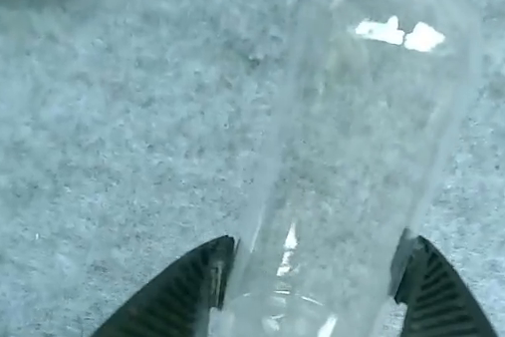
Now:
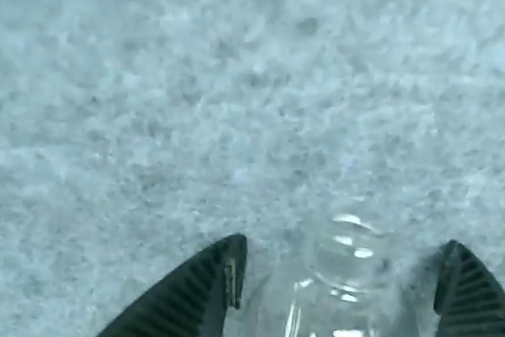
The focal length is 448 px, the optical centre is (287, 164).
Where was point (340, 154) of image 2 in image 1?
out of view
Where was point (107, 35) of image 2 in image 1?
out of view
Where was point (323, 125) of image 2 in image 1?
out of view
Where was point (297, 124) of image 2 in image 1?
out of view
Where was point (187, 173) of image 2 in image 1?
out of view
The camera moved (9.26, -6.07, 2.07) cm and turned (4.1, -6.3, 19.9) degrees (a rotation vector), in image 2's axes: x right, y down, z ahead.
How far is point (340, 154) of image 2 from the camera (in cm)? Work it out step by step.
Match in image 1: out of view, so can't triangulate
Depth by eye ≈ 10.8 cm
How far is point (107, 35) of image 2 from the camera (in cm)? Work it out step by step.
Match in image 1: out of view, so can't triangulate
Depth by eye ≈ 9.8 cm
